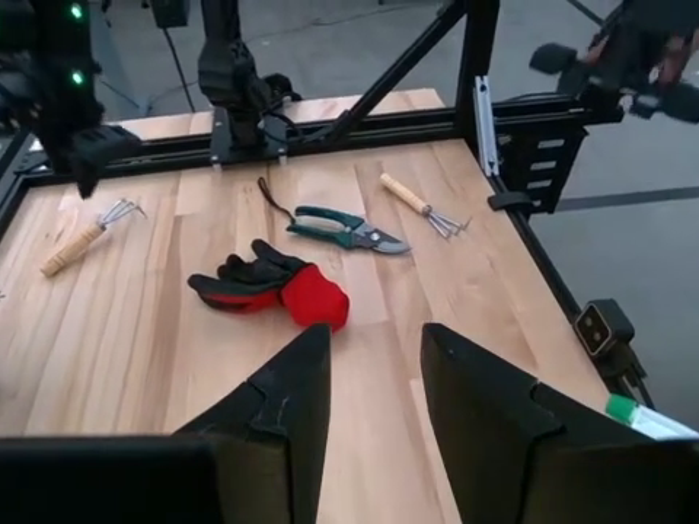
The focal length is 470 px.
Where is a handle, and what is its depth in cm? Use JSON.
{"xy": [64, 256], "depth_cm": 62.5}
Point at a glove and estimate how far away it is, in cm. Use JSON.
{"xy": [275, 281], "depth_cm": 53.0}
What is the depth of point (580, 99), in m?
0.825
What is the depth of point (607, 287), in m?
1.651
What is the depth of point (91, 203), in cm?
72.4
